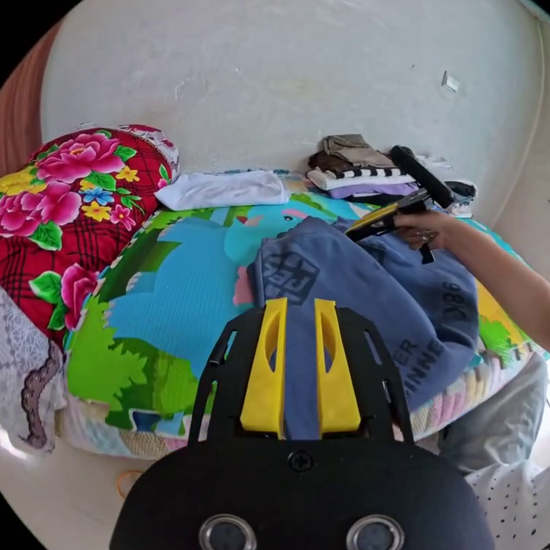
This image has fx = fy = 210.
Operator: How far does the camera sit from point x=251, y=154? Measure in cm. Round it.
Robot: 85
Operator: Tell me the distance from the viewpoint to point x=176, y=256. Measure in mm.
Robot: 399
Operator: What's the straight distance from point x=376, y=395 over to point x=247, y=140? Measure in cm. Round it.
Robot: 99
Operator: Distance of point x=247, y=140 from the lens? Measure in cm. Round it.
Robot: 81
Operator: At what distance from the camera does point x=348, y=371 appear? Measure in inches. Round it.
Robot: 3
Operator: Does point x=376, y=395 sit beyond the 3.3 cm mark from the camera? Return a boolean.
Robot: true
